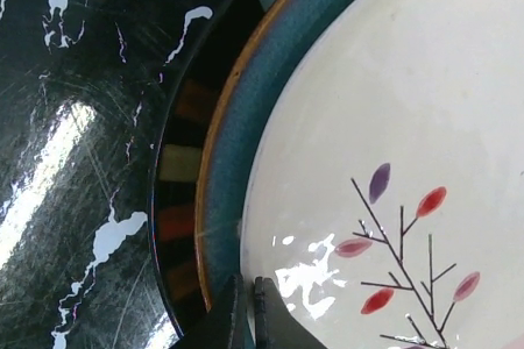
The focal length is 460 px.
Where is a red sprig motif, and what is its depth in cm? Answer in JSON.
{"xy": [381, 298], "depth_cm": 17.5}
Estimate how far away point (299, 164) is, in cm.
15.5
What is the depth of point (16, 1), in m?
0.15
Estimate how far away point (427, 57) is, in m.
0.15
